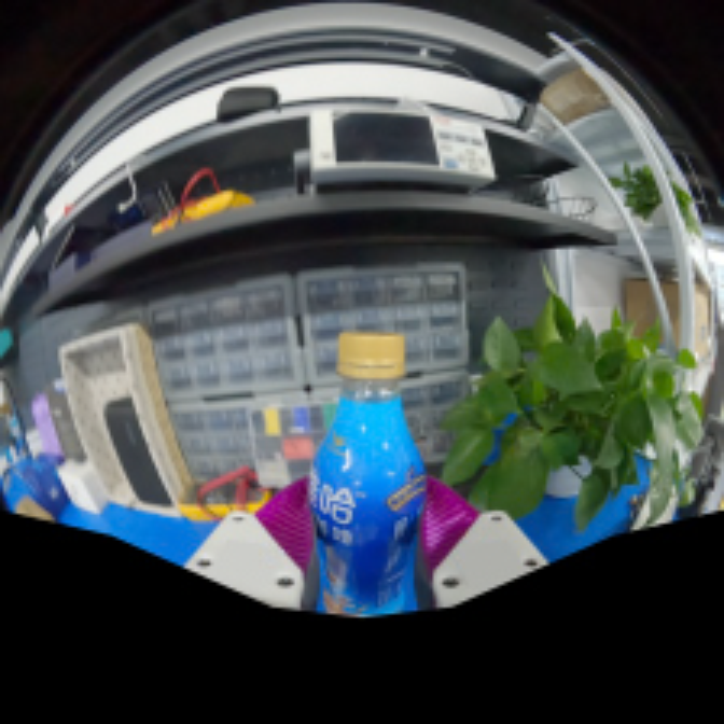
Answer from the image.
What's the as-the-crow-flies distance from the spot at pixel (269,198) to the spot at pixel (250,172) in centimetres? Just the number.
8.9

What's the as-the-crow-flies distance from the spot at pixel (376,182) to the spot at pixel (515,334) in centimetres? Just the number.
33.6

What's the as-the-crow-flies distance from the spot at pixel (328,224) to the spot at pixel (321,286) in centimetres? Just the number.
10.3

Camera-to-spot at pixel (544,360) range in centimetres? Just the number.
27.7

